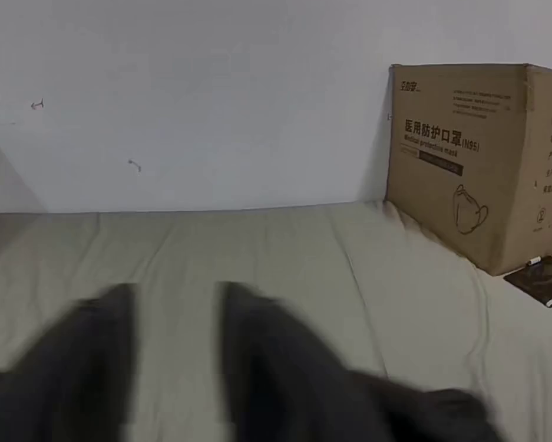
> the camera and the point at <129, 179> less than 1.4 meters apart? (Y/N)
Y
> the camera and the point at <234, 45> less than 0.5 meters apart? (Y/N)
N
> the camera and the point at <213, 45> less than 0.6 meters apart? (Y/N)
N
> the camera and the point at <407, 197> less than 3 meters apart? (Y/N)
Y
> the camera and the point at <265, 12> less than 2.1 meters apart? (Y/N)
Y
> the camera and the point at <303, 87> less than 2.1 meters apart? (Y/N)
Y
